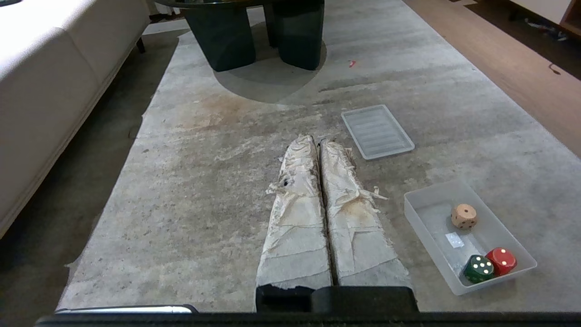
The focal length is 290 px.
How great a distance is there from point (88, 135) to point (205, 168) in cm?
64.7

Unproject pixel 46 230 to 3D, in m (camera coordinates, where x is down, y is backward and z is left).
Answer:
(0.212, -0.939, 0.791)

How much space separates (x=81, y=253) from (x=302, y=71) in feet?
3.800

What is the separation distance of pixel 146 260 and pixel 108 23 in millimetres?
1131

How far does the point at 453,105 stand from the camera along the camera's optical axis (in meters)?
1.133

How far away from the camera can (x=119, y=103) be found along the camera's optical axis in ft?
4.713

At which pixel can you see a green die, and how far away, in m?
[479,268], 0.649 m

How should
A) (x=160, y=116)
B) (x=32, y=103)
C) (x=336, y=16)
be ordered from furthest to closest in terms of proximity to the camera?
(x=336, y=16) → (x=160, y=116) → (x=32, y=103)

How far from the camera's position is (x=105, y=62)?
1279 millimetres

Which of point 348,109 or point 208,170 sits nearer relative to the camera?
point 208,170

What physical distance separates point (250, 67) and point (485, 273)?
1.334 m

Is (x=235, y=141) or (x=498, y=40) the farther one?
(x=498, y=40)

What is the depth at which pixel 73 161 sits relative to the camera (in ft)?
3.820

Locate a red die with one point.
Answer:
(501, 260)

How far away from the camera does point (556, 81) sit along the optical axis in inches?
46.14

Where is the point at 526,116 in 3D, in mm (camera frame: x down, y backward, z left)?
(-174, -1047, -857)

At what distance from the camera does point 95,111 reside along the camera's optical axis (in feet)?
4.614

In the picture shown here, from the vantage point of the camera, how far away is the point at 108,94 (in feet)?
4.963

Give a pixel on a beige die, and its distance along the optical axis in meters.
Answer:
[464, 216], 0.743 meters

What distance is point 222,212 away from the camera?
90.8cm
